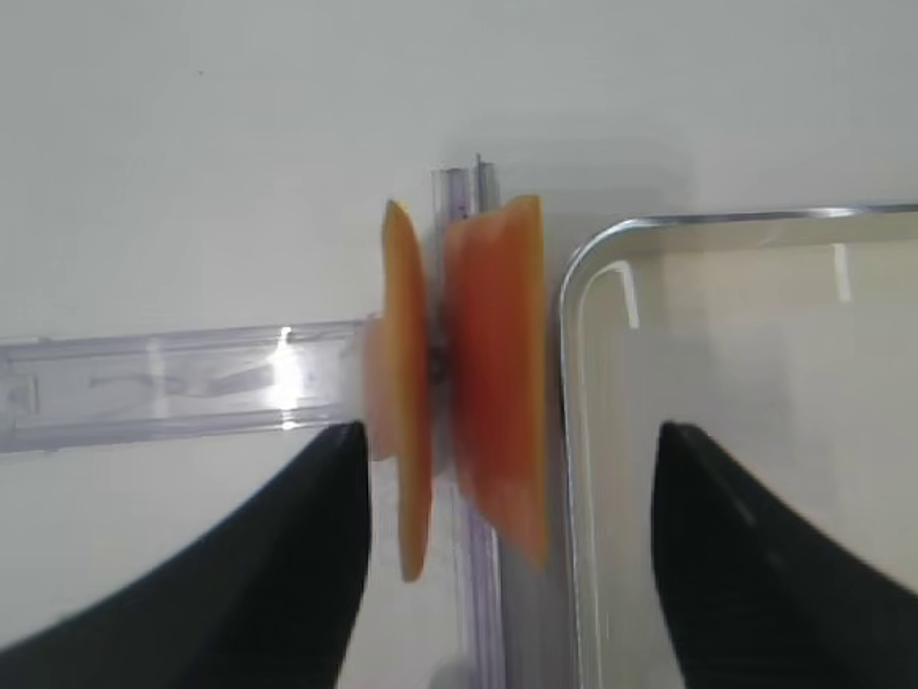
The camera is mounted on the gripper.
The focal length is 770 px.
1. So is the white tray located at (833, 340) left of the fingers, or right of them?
Right
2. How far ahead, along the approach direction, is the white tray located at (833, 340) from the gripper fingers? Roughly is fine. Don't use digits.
One hundred forty-five millimetres
